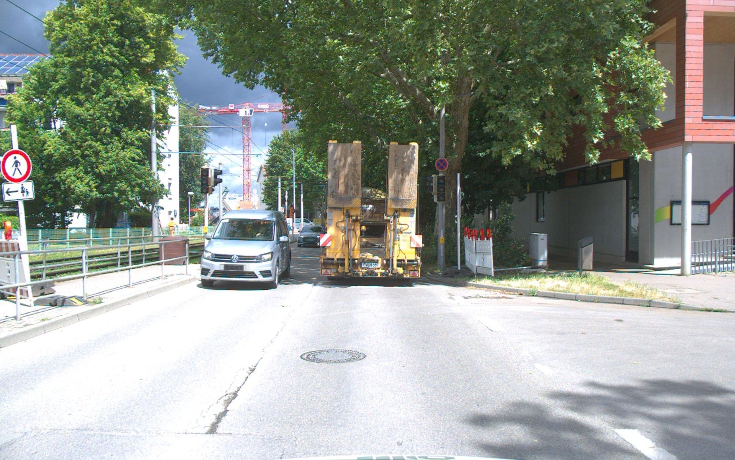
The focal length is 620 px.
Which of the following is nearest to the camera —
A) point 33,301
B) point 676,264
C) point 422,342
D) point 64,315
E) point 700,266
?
point 422,342

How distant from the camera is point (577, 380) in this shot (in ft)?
20.5

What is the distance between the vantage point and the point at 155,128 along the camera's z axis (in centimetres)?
4052

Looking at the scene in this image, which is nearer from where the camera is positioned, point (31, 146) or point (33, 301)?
point (33, 301)

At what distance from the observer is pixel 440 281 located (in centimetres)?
1721

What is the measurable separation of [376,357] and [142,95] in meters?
37.0

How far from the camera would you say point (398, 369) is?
22.2 feet

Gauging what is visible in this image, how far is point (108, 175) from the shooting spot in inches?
1491

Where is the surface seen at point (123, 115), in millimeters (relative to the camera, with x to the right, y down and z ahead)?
(-16294, -6901, 40360)

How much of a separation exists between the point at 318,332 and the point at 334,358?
169 cm

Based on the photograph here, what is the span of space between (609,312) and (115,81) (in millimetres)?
34170

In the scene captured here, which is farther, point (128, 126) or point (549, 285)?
point (128, 126)

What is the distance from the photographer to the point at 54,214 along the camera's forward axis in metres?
37.2

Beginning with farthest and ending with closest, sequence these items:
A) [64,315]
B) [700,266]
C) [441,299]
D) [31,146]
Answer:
1. [31,146]
2. [700,266]
3. [441,299]
4. [64,315]

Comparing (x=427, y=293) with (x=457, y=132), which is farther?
(x=457, y=132)

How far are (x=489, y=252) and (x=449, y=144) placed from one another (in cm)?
513

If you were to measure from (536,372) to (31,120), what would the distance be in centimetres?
3880

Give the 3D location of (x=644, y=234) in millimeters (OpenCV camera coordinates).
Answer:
(9357, 275, 21314)

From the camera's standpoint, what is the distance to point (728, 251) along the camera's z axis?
20762 mm

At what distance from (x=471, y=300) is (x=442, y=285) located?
313 centimetres

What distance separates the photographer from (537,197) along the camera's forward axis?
33704 millimetres

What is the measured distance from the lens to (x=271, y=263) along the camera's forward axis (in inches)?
577

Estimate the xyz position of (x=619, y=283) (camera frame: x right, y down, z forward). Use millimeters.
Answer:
(5620, 1252, 14086)
